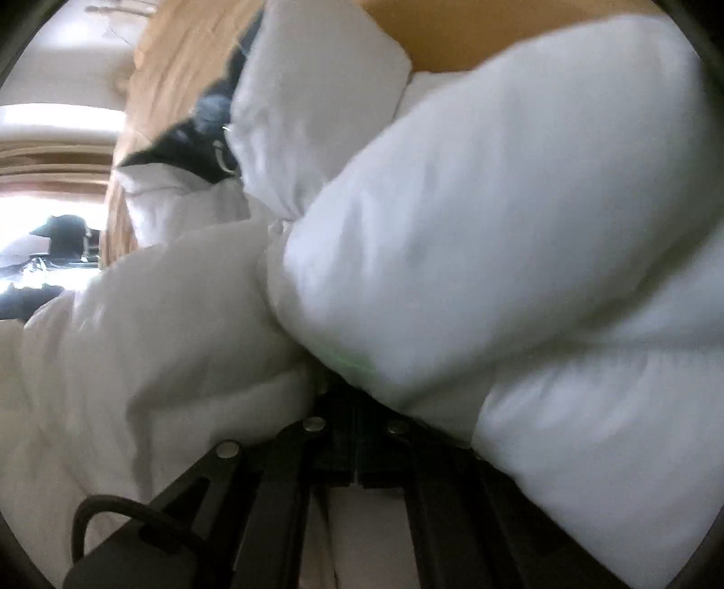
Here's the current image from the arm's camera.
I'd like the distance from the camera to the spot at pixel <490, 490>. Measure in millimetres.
About 50 mm
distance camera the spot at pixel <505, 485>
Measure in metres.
About 0.050 m
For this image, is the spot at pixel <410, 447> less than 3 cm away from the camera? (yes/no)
No
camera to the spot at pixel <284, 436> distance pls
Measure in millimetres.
About 71 mm
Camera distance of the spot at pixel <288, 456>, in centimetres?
About 6.2 cm
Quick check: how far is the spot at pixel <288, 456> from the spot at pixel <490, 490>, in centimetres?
About 5.2 cm
